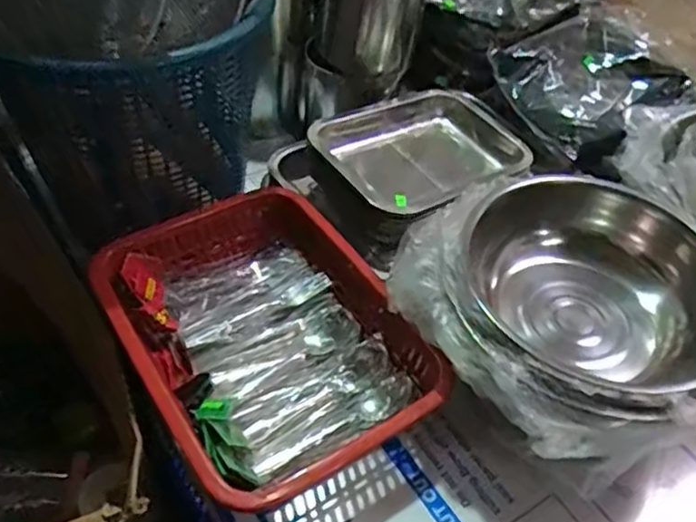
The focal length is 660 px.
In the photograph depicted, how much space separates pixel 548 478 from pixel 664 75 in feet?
1.752

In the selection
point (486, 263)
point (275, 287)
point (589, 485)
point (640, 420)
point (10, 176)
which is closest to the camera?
point (640, 420)

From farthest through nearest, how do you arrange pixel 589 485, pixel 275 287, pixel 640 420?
pixel 275 287 > pixel 589 485 > pixel 640 420

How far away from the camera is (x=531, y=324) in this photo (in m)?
0.689

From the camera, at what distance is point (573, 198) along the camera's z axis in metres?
0.704

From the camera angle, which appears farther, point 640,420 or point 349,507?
point 349,507

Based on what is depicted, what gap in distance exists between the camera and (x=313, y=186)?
2.816ft

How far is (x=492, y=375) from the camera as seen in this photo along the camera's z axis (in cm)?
55.4

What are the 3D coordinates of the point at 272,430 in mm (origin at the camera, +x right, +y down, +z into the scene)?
(-73, 164, 637)

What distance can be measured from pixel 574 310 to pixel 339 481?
296mm

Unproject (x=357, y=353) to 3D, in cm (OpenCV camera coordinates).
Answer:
(1.0, 9.4, 66.8)

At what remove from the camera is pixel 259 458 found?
0.621m

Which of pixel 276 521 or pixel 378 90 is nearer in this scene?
pixel 276 521

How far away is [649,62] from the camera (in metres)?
0.850

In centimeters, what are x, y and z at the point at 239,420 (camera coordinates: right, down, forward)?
(-10.6, 15.6, 64.2)

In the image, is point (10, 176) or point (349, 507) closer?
point (349, 507)

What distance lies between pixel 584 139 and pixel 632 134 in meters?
0.059

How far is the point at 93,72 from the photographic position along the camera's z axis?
0.572m

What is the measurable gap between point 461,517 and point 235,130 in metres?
0.473

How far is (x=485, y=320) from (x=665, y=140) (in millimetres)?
381

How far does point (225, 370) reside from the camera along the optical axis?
26.75 inches

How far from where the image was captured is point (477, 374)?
56.2cm
